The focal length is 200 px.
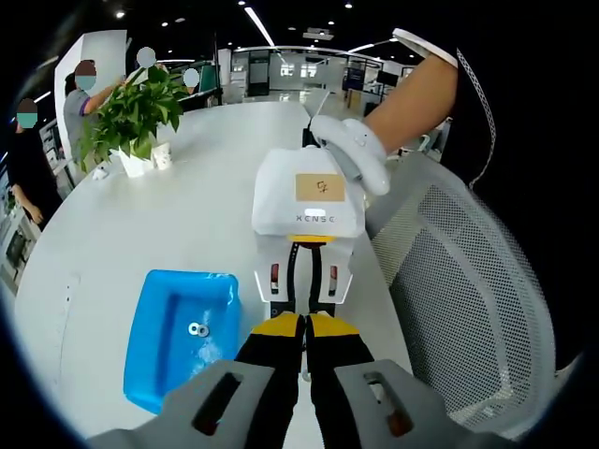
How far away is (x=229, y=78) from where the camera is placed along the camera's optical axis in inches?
157.59

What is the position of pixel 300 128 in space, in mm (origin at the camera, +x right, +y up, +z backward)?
(-10, 418, -774)

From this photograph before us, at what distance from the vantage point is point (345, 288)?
164 mm

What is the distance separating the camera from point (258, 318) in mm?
214

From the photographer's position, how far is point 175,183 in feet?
1.371

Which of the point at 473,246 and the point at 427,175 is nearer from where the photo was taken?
the point at 473,246

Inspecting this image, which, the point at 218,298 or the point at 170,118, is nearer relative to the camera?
the point at 218,298

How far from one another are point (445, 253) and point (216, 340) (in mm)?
311

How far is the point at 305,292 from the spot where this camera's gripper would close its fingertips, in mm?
133

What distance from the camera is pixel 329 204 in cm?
9.8

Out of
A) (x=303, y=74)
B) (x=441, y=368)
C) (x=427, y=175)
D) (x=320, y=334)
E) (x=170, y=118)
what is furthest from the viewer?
(x=303, y=74)

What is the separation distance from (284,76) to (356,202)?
19.724 ft

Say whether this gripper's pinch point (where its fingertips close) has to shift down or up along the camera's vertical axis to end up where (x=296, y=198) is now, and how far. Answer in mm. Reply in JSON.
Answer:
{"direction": "up", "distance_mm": 73}

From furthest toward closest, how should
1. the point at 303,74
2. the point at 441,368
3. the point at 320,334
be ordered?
1. the point at 303,74
2. the point at 441,368
3. the point at 320,334

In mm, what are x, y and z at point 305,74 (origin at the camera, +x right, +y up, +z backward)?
(63, 4227, -4313)

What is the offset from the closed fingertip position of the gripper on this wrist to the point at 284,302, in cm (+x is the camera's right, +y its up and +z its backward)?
(-1.9, -0.7, -4.7)

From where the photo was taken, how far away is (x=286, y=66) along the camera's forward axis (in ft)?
13.641

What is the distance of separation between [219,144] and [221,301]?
583 mm

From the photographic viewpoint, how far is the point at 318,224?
0.099 m

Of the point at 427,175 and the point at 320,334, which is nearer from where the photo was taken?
the point at 320,334

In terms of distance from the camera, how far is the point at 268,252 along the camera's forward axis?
163 millimetres

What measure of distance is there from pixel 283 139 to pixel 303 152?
602 mm

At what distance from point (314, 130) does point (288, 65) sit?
5.955 metres

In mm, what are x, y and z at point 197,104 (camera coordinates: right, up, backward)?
(-916, 1064, -1302)

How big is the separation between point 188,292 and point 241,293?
0.070 meters

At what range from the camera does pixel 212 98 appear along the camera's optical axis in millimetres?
1375

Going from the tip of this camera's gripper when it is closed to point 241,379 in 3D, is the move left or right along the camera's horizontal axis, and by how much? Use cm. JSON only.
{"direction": "left", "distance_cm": 2.5}
